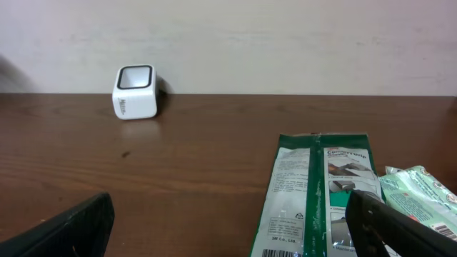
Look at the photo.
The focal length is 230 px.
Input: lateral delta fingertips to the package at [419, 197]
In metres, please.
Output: It's 0.234 m right.
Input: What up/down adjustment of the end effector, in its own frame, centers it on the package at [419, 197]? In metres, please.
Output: Move 0.122 m down.
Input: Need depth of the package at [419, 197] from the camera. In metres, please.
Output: The depth is 0.279 m.
